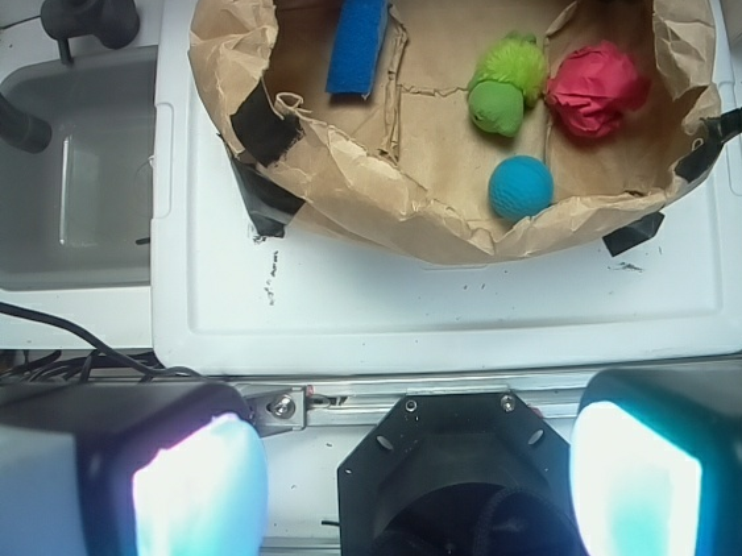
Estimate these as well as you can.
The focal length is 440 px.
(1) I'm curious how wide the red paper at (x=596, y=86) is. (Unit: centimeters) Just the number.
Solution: 5.3
